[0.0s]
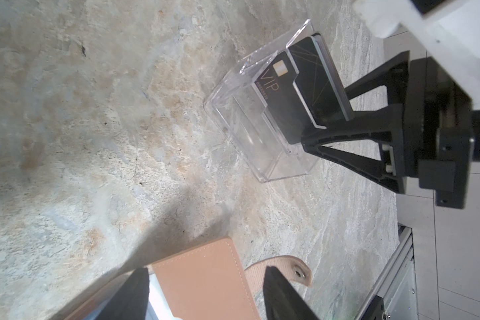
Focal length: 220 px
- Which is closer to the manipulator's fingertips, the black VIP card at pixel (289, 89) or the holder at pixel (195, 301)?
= holder
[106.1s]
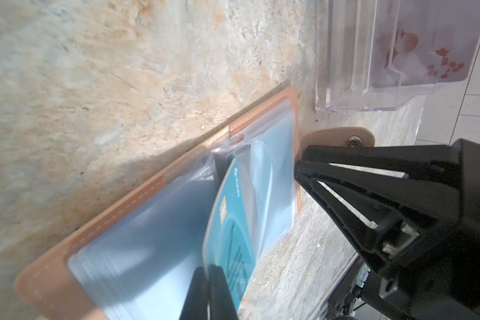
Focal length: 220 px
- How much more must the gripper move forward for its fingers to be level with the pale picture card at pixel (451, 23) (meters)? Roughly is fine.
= 0.10
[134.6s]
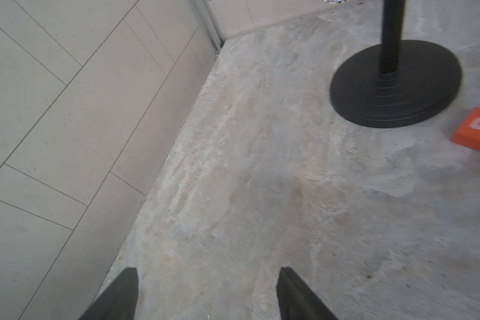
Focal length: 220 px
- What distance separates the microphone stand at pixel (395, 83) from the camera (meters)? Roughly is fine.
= 0.25
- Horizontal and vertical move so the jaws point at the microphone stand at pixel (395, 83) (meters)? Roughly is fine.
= right 0.21, then up 0.04
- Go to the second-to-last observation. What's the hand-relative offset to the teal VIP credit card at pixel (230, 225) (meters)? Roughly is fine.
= right 0.01, then up 0.01, then forward 0.02
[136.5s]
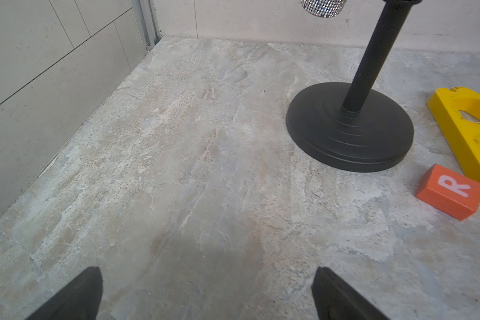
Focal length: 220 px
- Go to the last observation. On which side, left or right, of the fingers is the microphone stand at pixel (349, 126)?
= right
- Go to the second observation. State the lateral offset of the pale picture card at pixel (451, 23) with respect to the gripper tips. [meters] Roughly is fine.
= right 0.16
